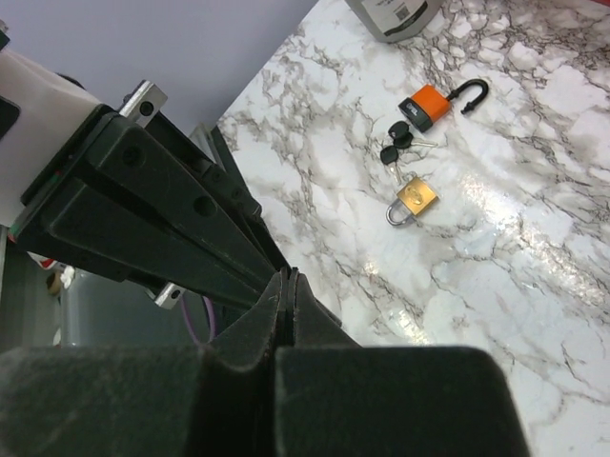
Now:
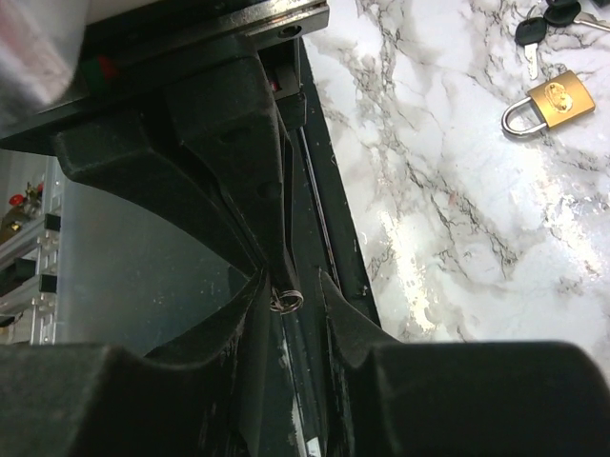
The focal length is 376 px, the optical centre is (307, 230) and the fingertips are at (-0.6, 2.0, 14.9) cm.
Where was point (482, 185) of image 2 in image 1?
[388, 264]
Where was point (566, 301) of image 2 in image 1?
[461, 333]
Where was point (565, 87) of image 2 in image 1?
[415, 187]
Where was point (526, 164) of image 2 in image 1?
[410, 242]
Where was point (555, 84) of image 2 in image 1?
[409, 186]
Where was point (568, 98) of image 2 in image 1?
[419, 194]
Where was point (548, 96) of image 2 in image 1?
[408, 195]
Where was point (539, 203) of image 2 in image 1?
[425, 267]
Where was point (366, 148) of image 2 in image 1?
[306, 257]
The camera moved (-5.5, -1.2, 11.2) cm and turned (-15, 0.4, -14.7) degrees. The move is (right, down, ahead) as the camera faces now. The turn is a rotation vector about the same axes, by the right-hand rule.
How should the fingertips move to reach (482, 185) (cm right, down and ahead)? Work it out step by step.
Match in image 1: (388, 264)
Lens distortion: small
Without the rotation = (388, 264) rotated by (15, -0.4, 14.7) degrees = (387, 185)
Parallax in x = 387 − 482 = -95 px
Pixels from centre = 387 − 307 = 80 px
Depth = (focal length × move right − pixels from centre × move ahead) ÷ parallax = (376 × (-5.5) − 80 × 11.2) ÷ (-95) = (-2068 − 896) ÷ (-95) = -2964 ÷ (-95) = 31.2 cm
Right of the camera = (x − centre x) × depth ÷ focal length = (482 − 307) × 31.2 ÷ 376 = 14.5 cm
Down from the camera = (y − centre y) × depth ÷ focal length = (185 − 230) × 31.2 ÷ 376 = -3.7 cm
From the fingertips = (right, down, depth) − fingertips = (14.5, -3.7, 31.2) − (-0.6, 2.0, 14.9) = (15.1, -5.7, 16.3) cm
If I closed now, would that point be between the fingertips? no
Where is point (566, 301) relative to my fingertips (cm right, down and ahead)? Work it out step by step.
Match in image 1: (461, 333)
Lens distortion: small
Without the rotation = (461, 333) rotated by (15, -0.4, 14.7) degrees = (433, 266)
Parallax in x = 433 − 566 = -133 px
Pixels from centre = 433 − 307 = 126 px
Depth = (focal length × move right − pixels from centre × move ahead) ÷ parallax = (376 × (-5.5) − 126 × 11.2) ÷ (-133) = (-2068 − 1411.2) ÷ (-133) = -3479.2 ÷ (-133) = 26.2 cm
Right of the camera ≈ 18.3 cm
Down from the camera ≈ 5.0 cm
From the fingertips = (right, down, depth) − fingertips = (18.3, 5.0, 26.2) − (-0.6, 2.0, 14.9) = (18.9, 3.0, 11.3) cm
If I closed now, would that point be between the fingertips? no
